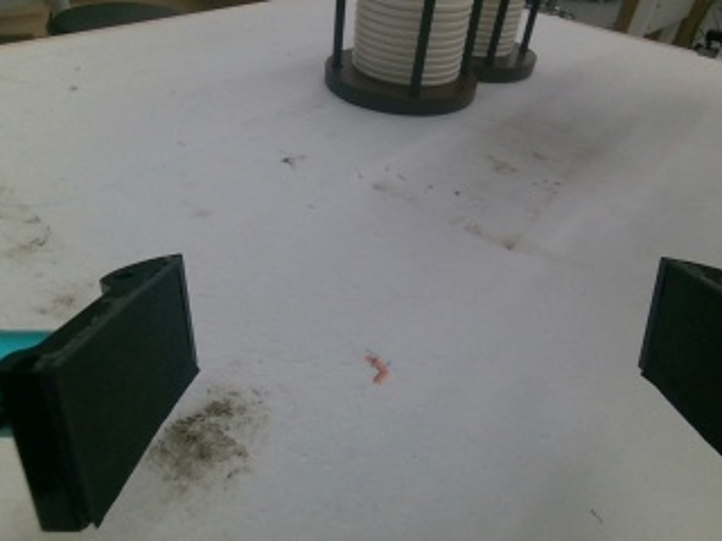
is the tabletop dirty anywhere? yes, several dark smudges
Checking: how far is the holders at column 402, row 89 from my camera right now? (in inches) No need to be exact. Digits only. 12
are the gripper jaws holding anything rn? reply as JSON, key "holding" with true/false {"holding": false}
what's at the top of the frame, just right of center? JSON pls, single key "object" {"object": "stacks of white ribbed items in black round-based holders"}
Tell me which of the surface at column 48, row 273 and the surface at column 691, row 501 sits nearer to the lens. surface at column 691, row 501
